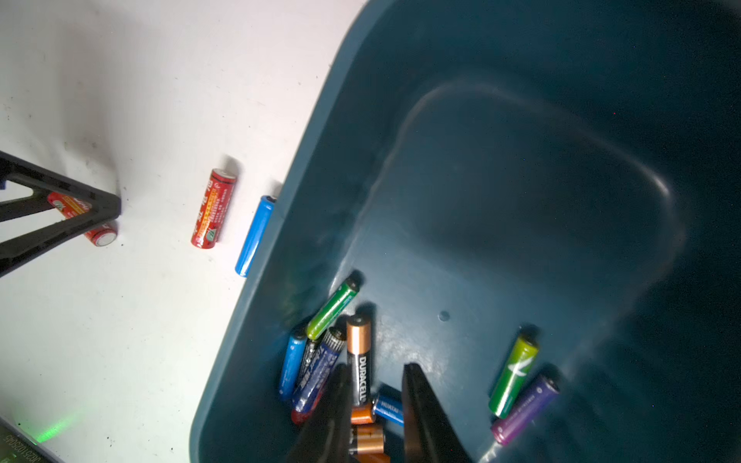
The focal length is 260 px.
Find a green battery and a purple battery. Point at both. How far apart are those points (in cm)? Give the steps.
Green battery: at (526, 349), depth: about 13.2 cm
Purple battery: at (541, 392), depth: about 13.5 cm
Gap in the image plane: about 2.4 cm
Depth gap = 13.5 - 13.2 = 0.3 cm
Total distance = sqrt(gap in the image plane^2 + depth gap^2) = sqrt(2.4^2 + 0.3^2) = 2.4 cm
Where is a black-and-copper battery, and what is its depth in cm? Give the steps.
Location: (359, 322)
Opposite edges: (358, 314), (360, 406)
Apparent size = sqrt((360 - 358)^2 + (406 - 314)^2) = 92 px
Physical size: about 5.1 cm
Distance from the camera = focal length * physical size / apparent size = 260 * 5.1 / 92 = 14.4 cm
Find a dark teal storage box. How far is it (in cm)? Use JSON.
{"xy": [515, 172], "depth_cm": 12.7}
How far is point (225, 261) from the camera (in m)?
0.174
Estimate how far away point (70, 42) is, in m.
0.167
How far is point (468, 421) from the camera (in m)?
0.154
